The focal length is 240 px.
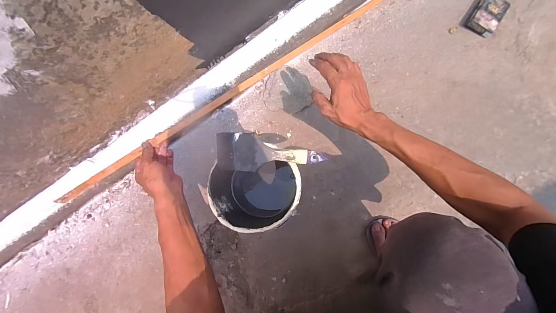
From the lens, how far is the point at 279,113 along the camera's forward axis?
0.633 metres

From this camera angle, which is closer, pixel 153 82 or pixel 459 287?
pixel 459 287

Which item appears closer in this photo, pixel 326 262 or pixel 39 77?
pixel 39 77

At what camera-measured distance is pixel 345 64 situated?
0.408 m

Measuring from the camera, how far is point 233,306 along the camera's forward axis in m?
0.606

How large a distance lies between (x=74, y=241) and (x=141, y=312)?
26.7 cm

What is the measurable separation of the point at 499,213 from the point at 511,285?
14.6cm

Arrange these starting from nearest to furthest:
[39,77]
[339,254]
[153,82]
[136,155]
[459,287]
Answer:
[459,287] < [39,77] < [136,155] < [153,82] < [339,254]

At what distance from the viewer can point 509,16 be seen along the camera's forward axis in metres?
0.573

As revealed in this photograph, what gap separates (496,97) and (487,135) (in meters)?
0.093

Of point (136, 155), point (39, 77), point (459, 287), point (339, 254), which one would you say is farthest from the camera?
point (339, 254)

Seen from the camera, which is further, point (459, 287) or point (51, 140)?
point (51, 140)

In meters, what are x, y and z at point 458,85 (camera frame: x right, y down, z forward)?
(0.436, -0.171, 0.575)

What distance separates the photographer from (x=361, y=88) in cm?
40.3

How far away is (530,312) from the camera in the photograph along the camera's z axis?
202 millimetres

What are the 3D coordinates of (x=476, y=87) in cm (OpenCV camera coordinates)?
(47.7, -16.4, 57.2)

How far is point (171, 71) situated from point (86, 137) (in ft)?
0.827

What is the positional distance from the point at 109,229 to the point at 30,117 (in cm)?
35.1

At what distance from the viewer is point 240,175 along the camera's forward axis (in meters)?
0.566

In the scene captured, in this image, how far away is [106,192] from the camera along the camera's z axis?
0.652 metres

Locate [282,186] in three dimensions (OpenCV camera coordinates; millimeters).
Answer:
(10, 70, 565)

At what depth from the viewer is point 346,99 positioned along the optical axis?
39.4 cm

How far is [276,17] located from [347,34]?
0.191 metres
